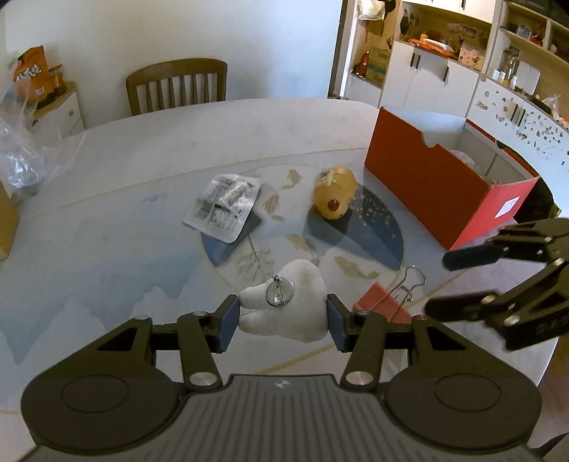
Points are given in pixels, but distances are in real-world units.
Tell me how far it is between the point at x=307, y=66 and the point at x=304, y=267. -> Estimated: 139.1 cm.
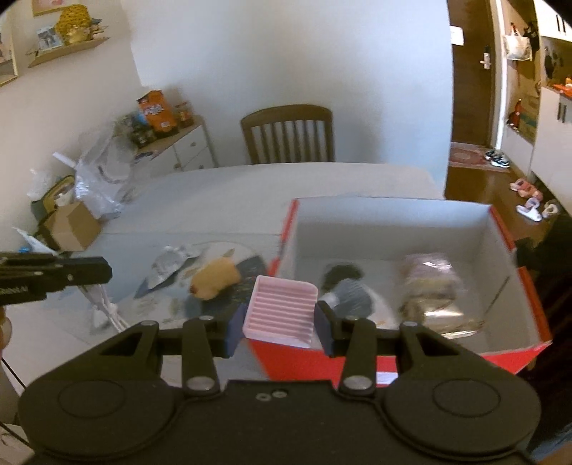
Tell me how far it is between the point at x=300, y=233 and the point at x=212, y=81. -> Estimated: 119.9 cm.
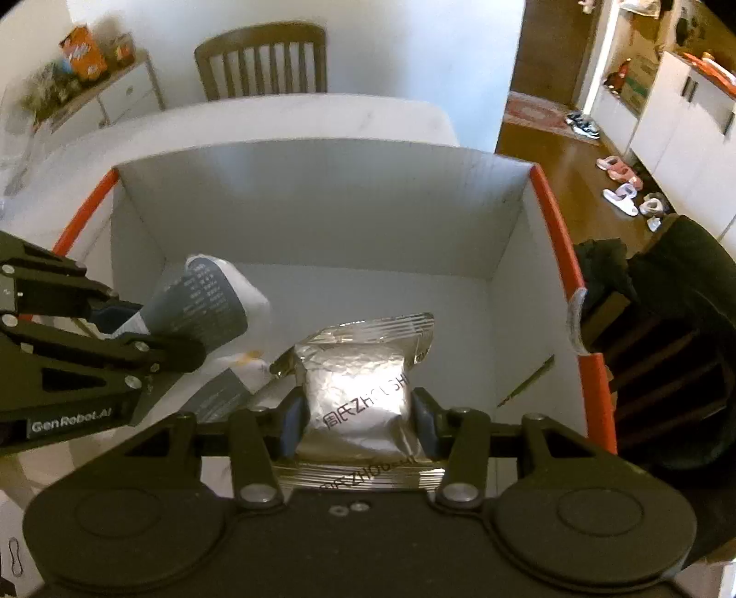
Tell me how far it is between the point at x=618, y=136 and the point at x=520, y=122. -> Estimated: 77.5 cm.
